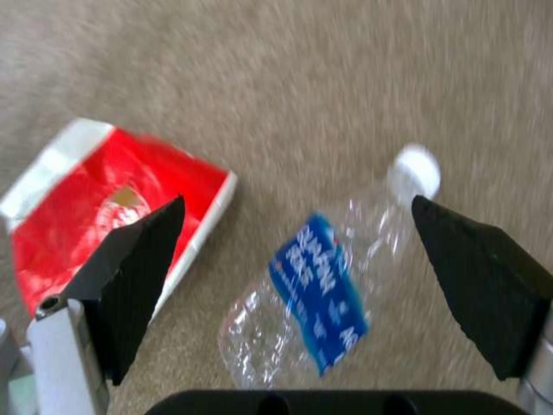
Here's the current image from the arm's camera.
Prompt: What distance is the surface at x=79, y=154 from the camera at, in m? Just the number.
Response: 0.212

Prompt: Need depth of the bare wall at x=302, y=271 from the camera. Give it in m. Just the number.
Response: not in this picture

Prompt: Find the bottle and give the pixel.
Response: x=311, y=294

